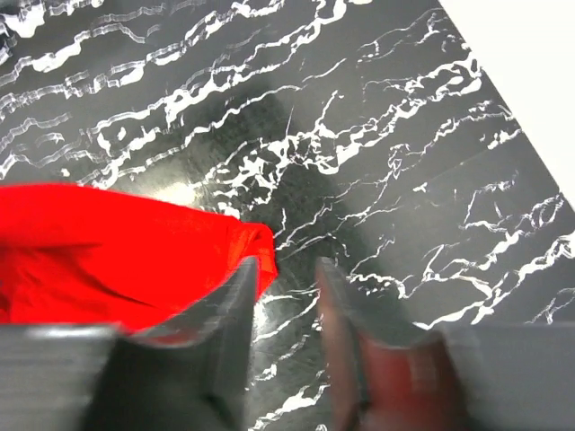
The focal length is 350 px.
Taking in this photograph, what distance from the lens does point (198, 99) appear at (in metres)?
0.368

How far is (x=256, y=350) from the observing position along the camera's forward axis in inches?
13.27

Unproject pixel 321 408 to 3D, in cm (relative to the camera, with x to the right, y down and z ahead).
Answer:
(2.9, 17.9, 33.2)

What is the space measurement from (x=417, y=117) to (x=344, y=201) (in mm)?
121

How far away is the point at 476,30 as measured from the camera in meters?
0.371

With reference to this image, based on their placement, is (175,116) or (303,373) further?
(175,116)

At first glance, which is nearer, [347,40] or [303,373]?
[303,373]

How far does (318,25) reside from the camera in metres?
0.383

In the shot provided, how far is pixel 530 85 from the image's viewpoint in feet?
1.175

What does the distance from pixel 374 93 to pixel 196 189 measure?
212mm

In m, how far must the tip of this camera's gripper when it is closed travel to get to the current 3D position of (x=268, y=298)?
0.204

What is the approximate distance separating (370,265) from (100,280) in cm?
26.2

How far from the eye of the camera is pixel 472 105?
1.231 feet

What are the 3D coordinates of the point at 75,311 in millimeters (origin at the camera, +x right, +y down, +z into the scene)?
(-206, 88, 332)

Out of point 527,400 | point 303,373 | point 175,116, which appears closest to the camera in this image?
point 527,400

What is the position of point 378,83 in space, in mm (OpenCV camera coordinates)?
(94, -146, 376)

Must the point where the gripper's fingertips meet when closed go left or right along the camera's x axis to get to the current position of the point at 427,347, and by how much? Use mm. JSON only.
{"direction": "right", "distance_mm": 16}

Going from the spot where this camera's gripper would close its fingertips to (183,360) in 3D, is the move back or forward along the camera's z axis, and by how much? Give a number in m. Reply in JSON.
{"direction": "back", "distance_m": 0.104}

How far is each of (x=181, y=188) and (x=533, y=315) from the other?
0.375 m

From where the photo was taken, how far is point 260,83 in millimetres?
372

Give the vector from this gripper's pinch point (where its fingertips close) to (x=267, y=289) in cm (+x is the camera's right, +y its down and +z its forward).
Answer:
(-2.1, 4.9, 19.6)

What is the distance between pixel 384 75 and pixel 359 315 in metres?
0.351

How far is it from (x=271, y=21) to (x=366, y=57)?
111 millimetres

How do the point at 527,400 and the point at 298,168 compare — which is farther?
the point at 298,168

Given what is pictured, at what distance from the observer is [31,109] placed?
36.2 cm

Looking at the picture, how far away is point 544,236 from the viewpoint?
359 millimetres

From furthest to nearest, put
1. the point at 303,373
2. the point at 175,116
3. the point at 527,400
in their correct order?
the point at 175,116 > the point at 303,373 > the point at 527,400
